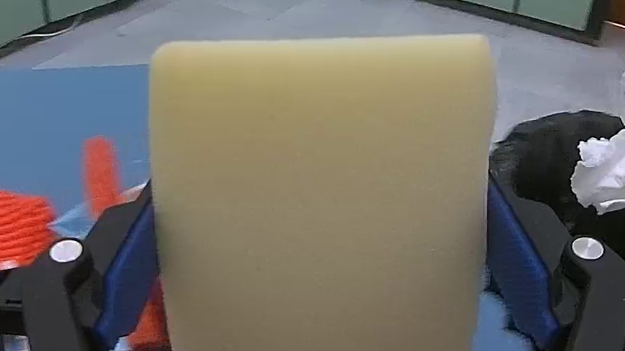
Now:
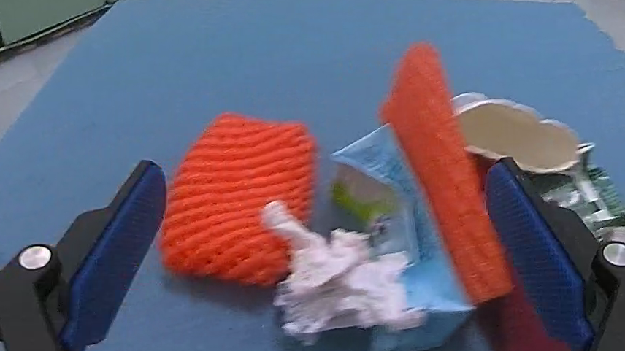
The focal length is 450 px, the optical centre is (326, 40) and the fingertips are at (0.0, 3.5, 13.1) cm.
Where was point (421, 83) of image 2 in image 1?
[96, 170]
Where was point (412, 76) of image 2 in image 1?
[91, 164]
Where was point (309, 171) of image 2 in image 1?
[45, 236]
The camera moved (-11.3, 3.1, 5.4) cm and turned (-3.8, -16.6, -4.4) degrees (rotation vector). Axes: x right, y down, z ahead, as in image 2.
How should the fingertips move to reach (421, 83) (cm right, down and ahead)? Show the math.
In image 1: (96, 170)
Lens distortion: too large to triangulate
Estimated depth ≈ 20.6 cm
Right of the camera ≈ 4.5 cm
Down from the camera ≈ 2.0 cm
Offset = (right, down, depth) - fingertips = (4.5, 2.0, 20.6) - (0.0, 3.5, 13.1) = (4.5, -1.5, 7.5) cm
If I closed now, would that point be between the fingertips? no
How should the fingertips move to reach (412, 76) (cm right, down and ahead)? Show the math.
In image 1: (91, 164)
Lens distortion: too large to triangulate
Estimated depth ≈ 21.1 cm
Right of the camera = (x - centre x) × depth / focal length = (412 - 326) × 21.1 / 450 = 4.0 cm
Down from the camera = (y - centre y) × depth / focal length = (76 - 40) × 21.1 / 450 = 1.7 cm
Offset = (right, down, depth) - fingertips = (4.0, 1.7, 21.1) - (0.0, 3.5, 13.1) = (4.0, -1.8, 8.0) cm
If I closed now, would that point be between the fingertips? no
